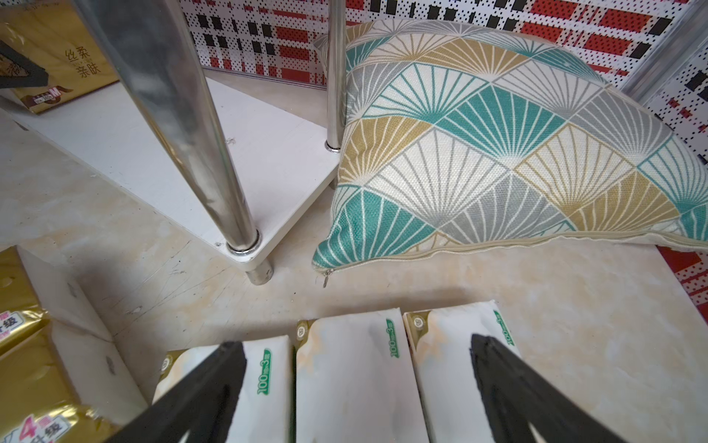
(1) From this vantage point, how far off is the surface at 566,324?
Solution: It's 27.4 cm away.
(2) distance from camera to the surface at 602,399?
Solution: Looks like 23.3 cm.
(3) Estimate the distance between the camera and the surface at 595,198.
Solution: That's 21.9 cm.
